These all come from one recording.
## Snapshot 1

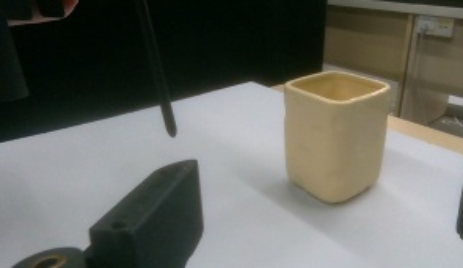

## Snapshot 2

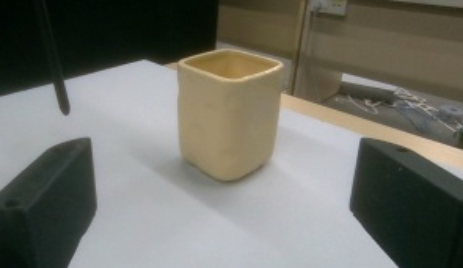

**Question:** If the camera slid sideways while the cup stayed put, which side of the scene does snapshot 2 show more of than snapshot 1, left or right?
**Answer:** right

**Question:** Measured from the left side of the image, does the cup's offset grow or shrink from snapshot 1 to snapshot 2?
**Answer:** shrink

